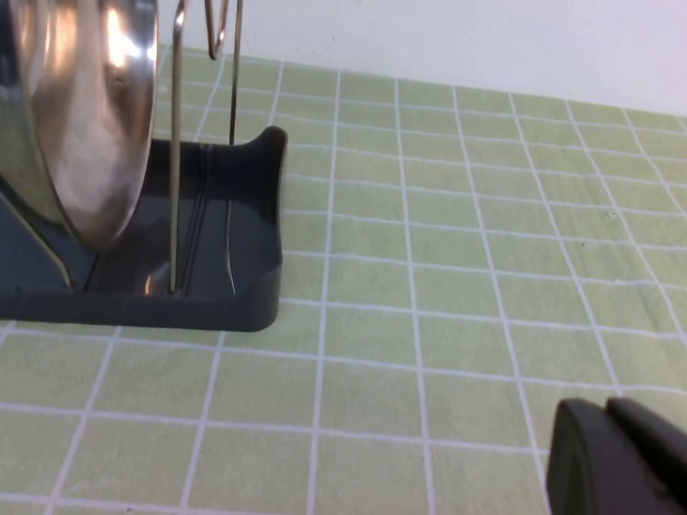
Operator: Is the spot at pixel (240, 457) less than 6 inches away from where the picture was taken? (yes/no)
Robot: No
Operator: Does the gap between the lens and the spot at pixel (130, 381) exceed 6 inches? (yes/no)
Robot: Yes
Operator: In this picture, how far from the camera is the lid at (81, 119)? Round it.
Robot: 13 inches
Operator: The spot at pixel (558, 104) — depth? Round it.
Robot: 23 inches
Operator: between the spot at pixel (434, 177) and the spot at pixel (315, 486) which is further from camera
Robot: The spot at pixel (434, 177)
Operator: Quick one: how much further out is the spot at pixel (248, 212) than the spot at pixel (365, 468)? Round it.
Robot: 5 inches
